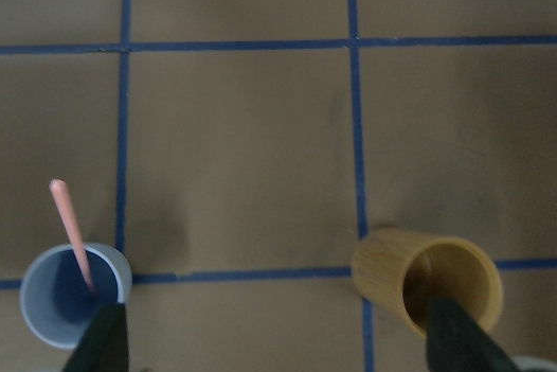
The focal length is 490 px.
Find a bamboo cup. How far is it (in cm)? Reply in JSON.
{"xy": [402, 267], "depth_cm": 37.7}
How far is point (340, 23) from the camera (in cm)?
52.7
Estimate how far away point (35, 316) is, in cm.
38.8
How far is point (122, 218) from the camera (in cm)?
49.4
